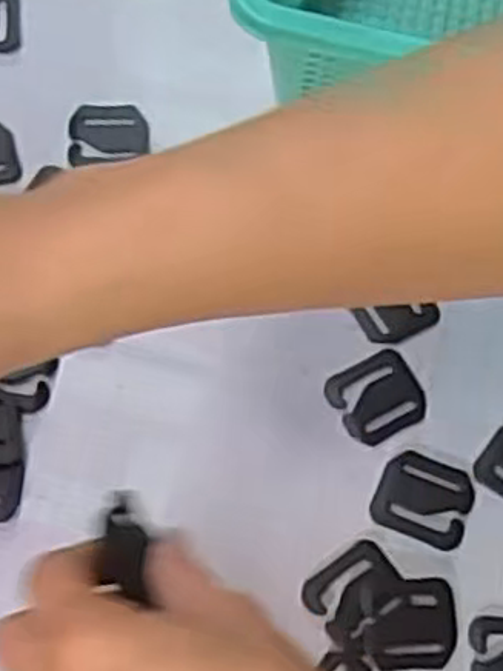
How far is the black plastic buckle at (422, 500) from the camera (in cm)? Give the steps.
Opposite edges: (380, 476), (470, 512)
True size ≈ 4.1 cm
Size in pixels = √((470 − 380)² + (512 − 476)²) = 97 px
Focal length ≈ 1000 px
Distance from the camera = focal length × true size / size in pixels = 1000 × 4.1 / 97 = 42.3 cm
